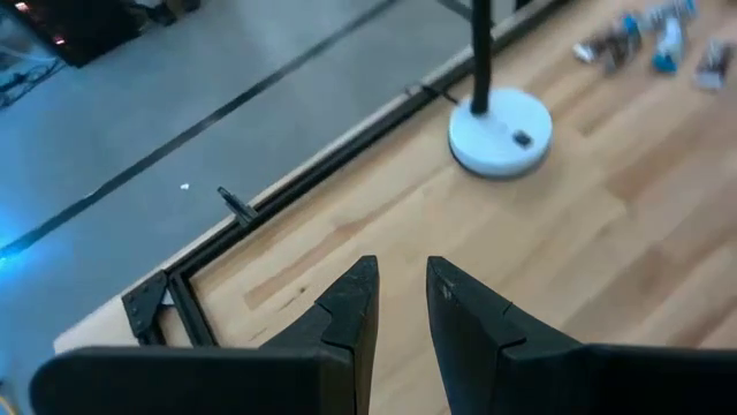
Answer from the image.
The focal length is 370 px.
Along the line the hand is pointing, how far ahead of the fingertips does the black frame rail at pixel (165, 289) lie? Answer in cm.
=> 30
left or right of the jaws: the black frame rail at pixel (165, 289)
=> left
